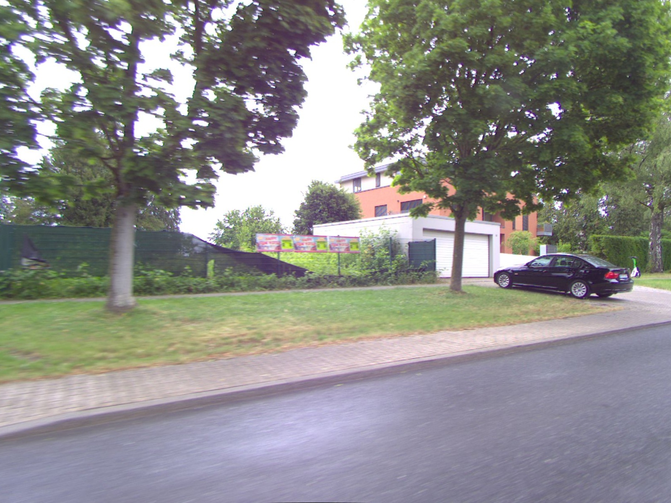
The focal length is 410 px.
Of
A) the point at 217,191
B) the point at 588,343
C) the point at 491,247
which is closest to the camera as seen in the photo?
the point at 217,191

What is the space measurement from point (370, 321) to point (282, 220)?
51825mm

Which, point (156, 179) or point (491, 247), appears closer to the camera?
point (156, 179)

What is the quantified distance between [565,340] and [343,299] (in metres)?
4.84

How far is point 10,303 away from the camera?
322 inches

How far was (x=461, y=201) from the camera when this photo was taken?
13000 millimetres

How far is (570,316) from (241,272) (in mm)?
9491

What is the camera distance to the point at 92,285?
36.5 feet

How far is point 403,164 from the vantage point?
16.4 metres

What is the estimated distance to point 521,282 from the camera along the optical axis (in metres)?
16.4

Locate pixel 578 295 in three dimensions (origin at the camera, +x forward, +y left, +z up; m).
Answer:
(12.52, -7.20, -1.27)

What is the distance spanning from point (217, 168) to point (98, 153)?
6.99 ft

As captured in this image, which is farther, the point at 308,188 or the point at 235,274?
the point at 308,188

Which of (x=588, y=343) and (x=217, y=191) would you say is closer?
(x=217, y=191)

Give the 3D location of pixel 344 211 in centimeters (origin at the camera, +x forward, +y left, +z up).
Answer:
(2747, -55, 258)

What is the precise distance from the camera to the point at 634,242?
109 feet

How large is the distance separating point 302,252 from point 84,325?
10.1m

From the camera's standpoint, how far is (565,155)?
42.1ft

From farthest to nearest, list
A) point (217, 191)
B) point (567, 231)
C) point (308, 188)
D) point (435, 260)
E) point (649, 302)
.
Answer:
point (567, 231)
point (308, 188)
point (435, 260)
point (649, 302)
point (217, 191)

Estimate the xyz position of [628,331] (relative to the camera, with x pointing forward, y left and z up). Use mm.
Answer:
(8098, -5597, -1475)

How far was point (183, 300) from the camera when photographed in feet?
30.7

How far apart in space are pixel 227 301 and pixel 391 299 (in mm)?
4097

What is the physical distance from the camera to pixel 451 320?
27.2 feet
